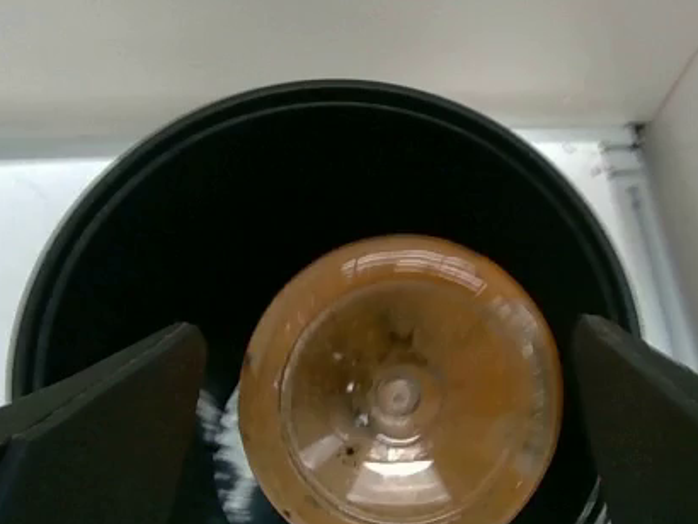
closer one (the surface at (497, 208), the surface at (38, 327)) = the surface at (38, 327)
depth of the surface at (121, 50) = 21.2 in
the surface at (145, 104) depth (from camera) = 23.5 in
lens-to-surface at (2, 194) distance = 23.3 in
depth reading for the surface at (640, 201) = 24.3 in
